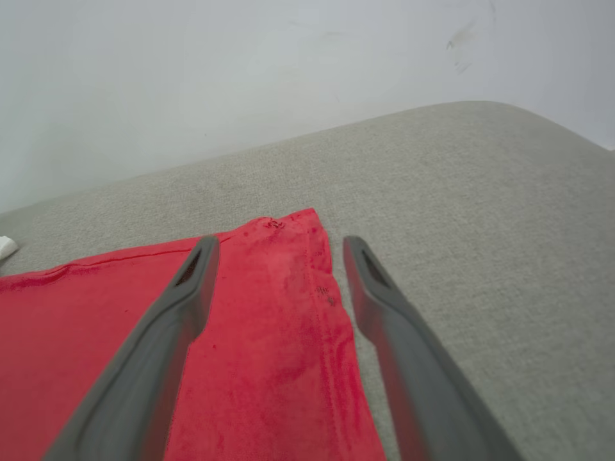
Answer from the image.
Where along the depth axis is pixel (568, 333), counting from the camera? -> roughly 16.0 centimeters
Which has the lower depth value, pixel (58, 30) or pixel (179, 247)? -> pixel (179, 247)
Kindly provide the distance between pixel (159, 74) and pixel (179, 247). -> roughly 35.3 centimeters
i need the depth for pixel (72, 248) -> roughly 26.1 centimeters
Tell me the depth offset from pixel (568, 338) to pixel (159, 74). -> roughly 28.9 centimeters
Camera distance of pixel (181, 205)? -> roughly 28.7 centimeters
